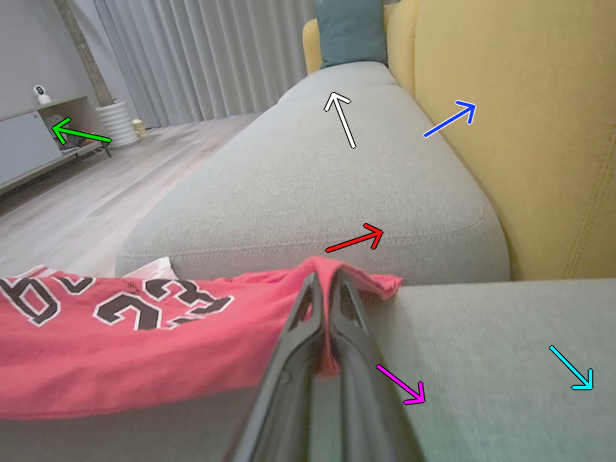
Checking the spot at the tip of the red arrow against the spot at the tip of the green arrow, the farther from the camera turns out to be the spot at the tip of the green arrow.
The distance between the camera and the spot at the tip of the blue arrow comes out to 52.6 cm.
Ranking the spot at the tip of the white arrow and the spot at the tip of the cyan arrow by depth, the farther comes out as the spot at the tip of the white arrow.
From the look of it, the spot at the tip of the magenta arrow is 14.9 cm from the camera.
